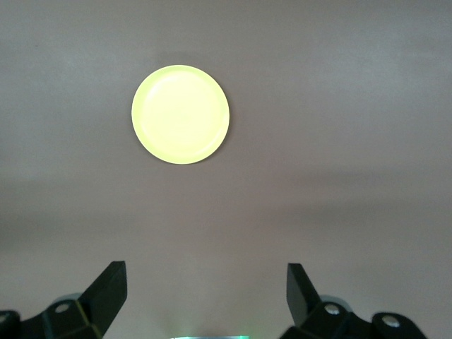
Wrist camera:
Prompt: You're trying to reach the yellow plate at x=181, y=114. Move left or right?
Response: left

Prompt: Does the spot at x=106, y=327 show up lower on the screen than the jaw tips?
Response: yes

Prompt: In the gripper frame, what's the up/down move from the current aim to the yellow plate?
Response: 0.125 meters up

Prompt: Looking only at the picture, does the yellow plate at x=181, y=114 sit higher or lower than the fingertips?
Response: higher

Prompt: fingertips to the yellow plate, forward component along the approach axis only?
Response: ~0.386 meters

